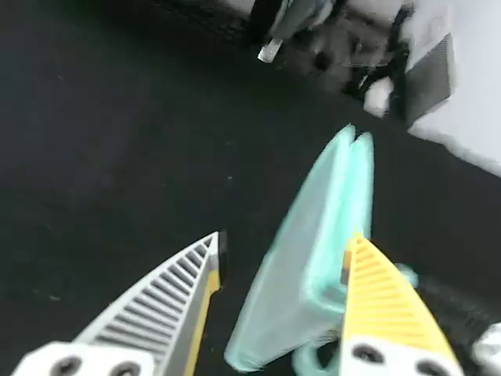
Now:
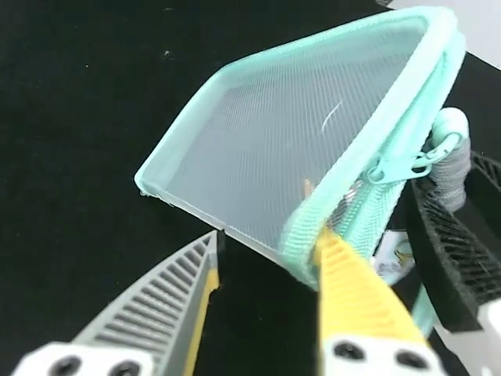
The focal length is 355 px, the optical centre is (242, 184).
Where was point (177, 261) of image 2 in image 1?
on the gripper
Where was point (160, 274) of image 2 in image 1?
on the gripper
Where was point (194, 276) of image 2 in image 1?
on the gripper
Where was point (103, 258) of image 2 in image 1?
hidden
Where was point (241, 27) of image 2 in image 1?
[276, 164]
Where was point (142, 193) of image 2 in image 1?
hidden
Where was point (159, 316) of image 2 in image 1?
on the gripper
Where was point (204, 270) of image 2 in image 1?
on the gripper
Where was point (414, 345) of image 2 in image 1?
on the gripper
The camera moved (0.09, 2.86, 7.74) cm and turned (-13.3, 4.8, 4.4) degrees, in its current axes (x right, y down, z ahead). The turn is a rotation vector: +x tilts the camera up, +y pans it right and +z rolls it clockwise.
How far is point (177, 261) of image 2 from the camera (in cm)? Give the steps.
In image 1: it moves with the camera, so can't triangulate
Depth by eye ~ 11.5 cm
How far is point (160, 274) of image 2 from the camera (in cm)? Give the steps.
In image 1: it moves with the camera, so can't triangulate
Depth by eye ~ 10.7 cm
